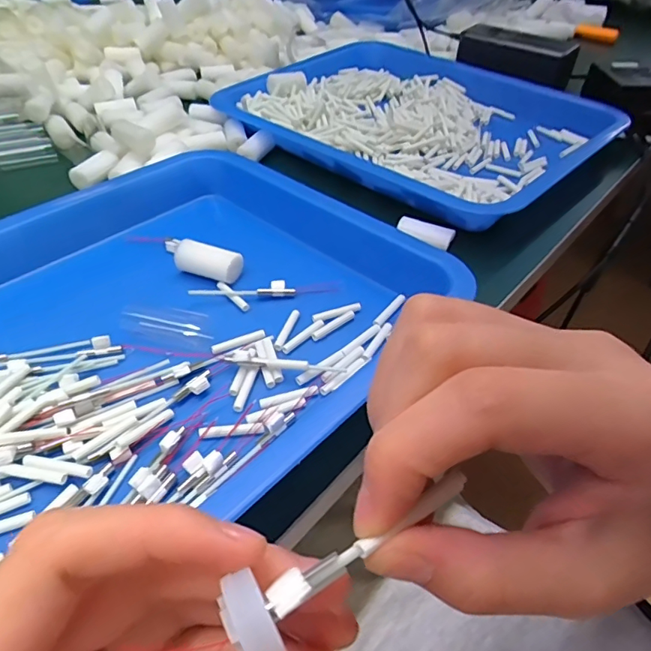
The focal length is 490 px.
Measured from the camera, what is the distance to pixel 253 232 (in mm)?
371

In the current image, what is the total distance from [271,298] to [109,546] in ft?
0.705

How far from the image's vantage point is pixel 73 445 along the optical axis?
22.4 cm

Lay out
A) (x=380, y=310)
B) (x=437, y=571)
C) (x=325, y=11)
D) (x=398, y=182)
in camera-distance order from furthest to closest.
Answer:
(x=325, y=11) > (x=398, y=182) > (x=380, y=310) > (x=437, y=571)

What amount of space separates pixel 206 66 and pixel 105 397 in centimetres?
50.3

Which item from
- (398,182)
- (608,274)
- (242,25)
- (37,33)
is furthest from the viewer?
(242,25)

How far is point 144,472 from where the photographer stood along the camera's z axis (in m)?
0.212

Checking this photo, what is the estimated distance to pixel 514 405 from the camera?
0.325 ft

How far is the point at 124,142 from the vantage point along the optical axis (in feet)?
1.376

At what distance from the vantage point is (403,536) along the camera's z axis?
109mm

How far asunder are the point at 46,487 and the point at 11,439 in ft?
0.090

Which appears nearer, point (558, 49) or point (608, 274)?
point (608, 274)

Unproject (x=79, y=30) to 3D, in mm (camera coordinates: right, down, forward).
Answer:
(-277, -332, 555)

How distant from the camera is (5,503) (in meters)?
0.207

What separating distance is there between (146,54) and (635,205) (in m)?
0.567

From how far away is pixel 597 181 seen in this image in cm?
43.8

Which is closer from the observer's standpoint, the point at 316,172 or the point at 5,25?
the point at 316,172

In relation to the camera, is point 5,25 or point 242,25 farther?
point 242,25

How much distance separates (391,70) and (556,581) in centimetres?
58.6

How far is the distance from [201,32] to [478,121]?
0.361 meters

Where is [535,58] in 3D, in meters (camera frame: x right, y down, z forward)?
(0.242, -0.307, 0.567)

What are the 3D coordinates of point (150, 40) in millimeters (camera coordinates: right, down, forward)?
(-211, -344, 594)

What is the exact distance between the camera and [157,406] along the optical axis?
24.1 cm
